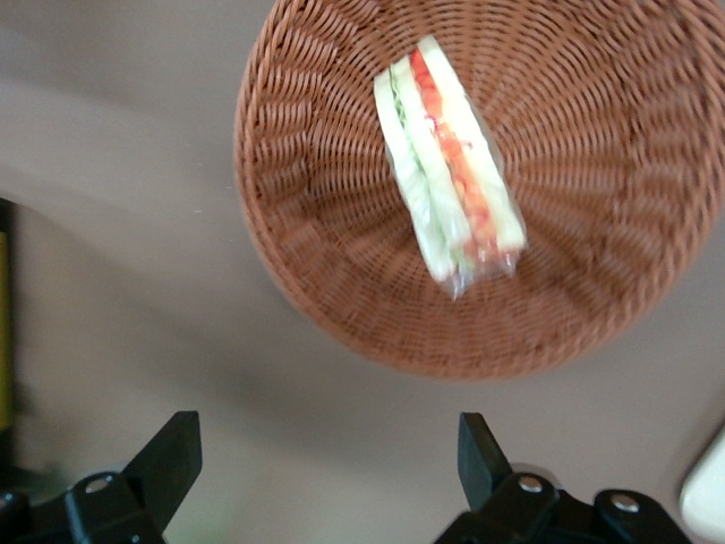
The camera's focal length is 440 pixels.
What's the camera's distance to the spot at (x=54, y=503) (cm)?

Estimated at 10.3 centimeters.

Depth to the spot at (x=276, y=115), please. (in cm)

It's about 28.9 centimeters away.

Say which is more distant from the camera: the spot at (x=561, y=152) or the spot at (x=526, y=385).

Farther: the spot at (x=526, y=385)

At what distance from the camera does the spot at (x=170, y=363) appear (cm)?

Approximately 42.5 centimeters.

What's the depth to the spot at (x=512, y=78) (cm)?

About 28.2 centimeters from the camera.

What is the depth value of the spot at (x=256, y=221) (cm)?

30.4 centimeters or so.

